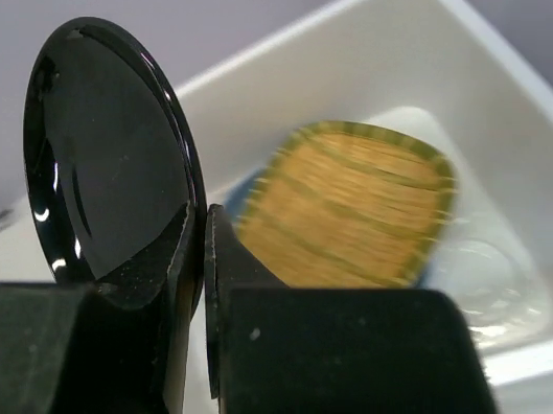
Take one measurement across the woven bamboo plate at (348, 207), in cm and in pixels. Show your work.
Actual size ≈ 16.7 cm
Edge pixels: (267, 169), (431, 251)
Size in pixels = sqrt((431 - 267)^2 + (251 - 169)^2) = 183 px
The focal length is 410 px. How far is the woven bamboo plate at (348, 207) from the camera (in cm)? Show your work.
Distance from the camera = focal length * actual size / size in pixels = 410 * 16.7 / 183 = 37.4 cm
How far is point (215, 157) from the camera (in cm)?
45.0
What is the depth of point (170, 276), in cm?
8.3
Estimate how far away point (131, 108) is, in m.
0.164
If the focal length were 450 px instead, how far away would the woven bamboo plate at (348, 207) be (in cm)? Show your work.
Distance from the camera = focal length * actual size / size in pixels = 450 * 16.7 / 183 = 41.1 cm
